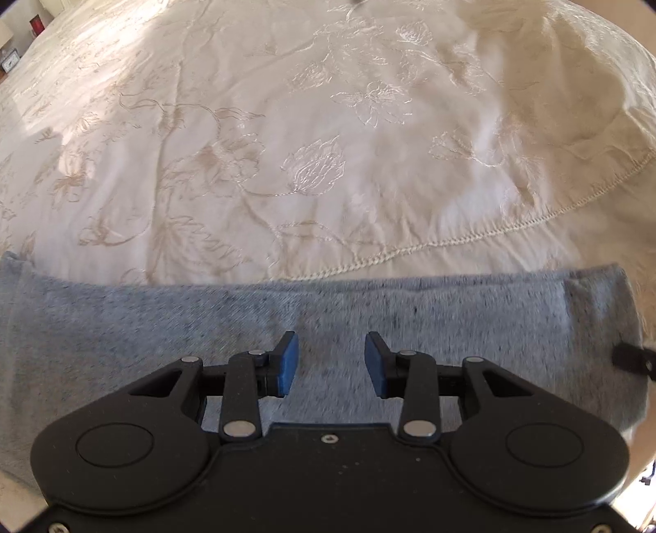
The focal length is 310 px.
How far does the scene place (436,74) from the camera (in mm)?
296

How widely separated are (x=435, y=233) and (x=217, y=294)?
0.171 meters

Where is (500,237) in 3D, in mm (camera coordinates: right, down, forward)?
(142, -25, 226)

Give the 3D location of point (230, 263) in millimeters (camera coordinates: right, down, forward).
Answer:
(-75, -4, 215)

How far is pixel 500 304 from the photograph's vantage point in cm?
20.4

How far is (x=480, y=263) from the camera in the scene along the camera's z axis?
0.218m

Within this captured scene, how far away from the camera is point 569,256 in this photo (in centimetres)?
21.7

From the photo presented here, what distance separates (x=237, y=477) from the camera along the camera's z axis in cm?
4.6

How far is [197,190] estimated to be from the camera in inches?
9.17

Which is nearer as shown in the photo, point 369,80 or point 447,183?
point 447,183

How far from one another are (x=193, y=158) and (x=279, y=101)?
10.3 cm

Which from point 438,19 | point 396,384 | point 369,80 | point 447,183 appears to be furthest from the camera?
point 438,19

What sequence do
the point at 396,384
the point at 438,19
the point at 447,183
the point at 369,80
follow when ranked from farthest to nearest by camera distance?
the point at 438,19, the point at 369,80, the point at 447,183, the point at 396,384

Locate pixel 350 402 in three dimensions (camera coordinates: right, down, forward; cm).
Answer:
(1.2, 8.7, 18.3)

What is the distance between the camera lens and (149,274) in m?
0.209

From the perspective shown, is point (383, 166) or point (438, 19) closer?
point (383, 166)

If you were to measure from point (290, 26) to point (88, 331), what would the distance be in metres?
0.445

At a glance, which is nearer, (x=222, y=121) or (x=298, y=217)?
(x=298, y=217)

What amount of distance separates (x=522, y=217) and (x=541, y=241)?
0.094 ft

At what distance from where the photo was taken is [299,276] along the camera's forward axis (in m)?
0.215

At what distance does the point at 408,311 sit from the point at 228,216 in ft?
0.504

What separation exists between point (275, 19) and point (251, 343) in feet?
1.491

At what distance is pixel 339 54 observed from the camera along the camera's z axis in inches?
12.00
